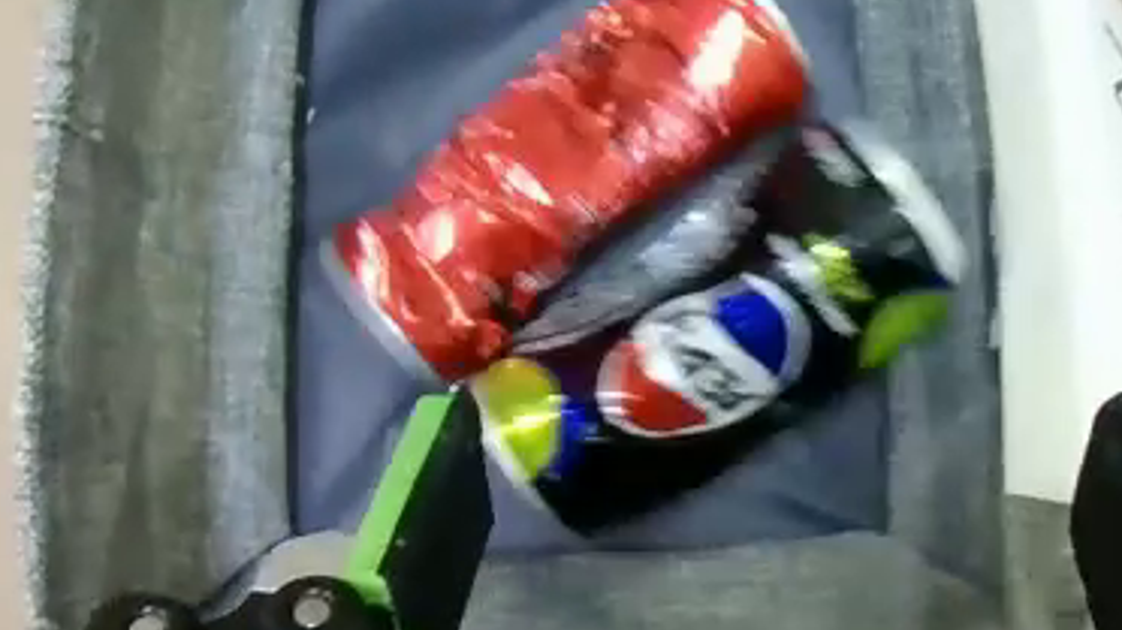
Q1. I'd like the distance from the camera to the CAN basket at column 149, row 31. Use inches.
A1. 10.5 inches.

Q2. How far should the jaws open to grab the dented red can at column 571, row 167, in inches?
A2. 1.8 inches.

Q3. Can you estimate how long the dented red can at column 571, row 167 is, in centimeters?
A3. 12.2 centimeters.

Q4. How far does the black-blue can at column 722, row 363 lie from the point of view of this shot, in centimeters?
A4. 25.1 centimeters.

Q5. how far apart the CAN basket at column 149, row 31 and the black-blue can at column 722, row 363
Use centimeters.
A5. 17.5 centimeters.

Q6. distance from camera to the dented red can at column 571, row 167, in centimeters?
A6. 25.5 centimeters.

